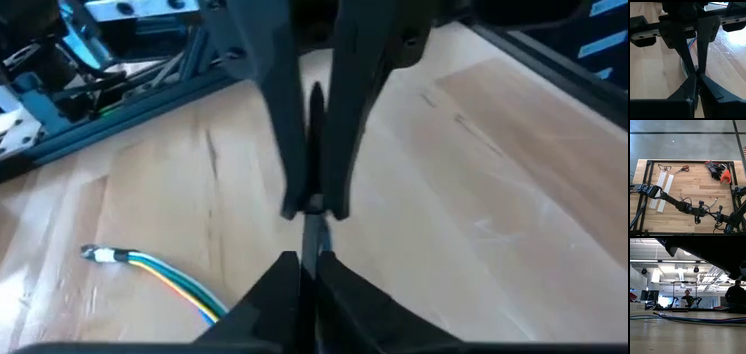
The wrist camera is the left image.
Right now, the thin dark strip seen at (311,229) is 0.7 in from the gripper tips.
